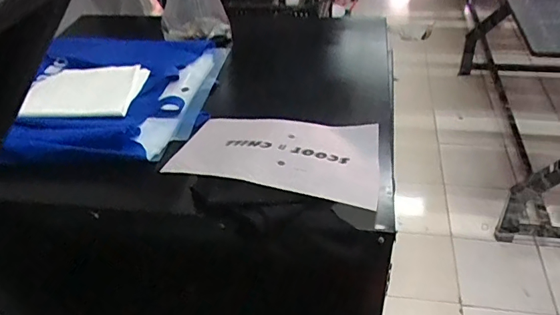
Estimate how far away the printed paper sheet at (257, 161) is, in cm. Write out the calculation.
Opposite edges: (159, 171), (377, 209)
True span ≈ 34.8 cm
Span in the image = √((377 − 159)² + (209 − 171)²) = 221 px
Focal length ≈ 480 px
Depth = focal length × true span / span in the image = 480 × 34.8 / 221 = 75.6 cm
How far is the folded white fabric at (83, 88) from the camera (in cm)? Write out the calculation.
Opposite edges: (18, 116), (149, 71)
True span ≈ 26.3 cm
Span in the image = √((149 − 18)² + (116 − 71)²) = 139 px
Depth = focal length × true span / span in the image = 480 × 26.3 / 139 = 90.8 cm
